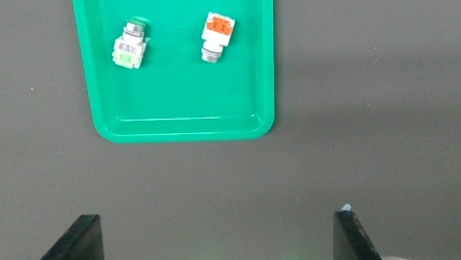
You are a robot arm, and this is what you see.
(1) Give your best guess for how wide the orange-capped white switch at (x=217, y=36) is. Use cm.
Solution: Roughly 3.8 centimetres.
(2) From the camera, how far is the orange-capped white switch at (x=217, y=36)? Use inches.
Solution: Roughly 21.5 inches.
